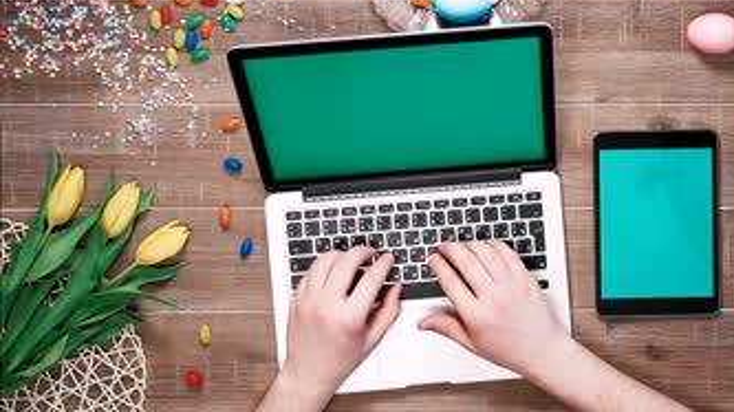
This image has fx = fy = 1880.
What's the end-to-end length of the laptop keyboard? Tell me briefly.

Probably 27 centimetres.

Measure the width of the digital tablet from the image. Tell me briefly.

The digital tablet: about 13 centimetres.

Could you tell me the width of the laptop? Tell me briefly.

roughly 34 centimetres

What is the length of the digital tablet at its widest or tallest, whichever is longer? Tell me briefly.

Best guess, 20 centimetres.

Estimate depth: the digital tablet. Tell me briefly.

204 centimetres or so.

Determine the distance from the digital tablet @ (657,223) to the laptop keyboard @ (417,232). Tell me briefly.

approx 26 centimetres

